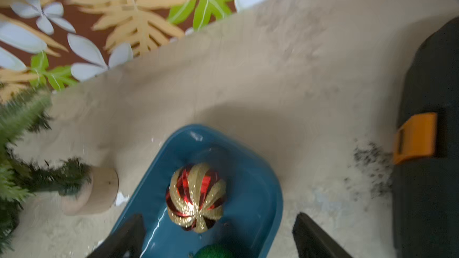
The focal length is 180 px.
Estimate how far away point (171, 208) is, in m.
0.203
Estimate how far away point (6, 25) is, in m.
0.388
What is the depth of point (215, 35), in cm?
38.1
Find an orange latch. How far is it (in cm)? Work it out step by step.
Pixel: (415, 138)
Endpoints: (414, 158), (417, 114)
Apparent span = sqrt((417 - 414)^2 + (158 - 114)^2) = 44 px
Physical span ≈ 3.8 cm
Depth = focal length * physical span / apparent span = 180 * 3.8 / 44 = 15.5 cm
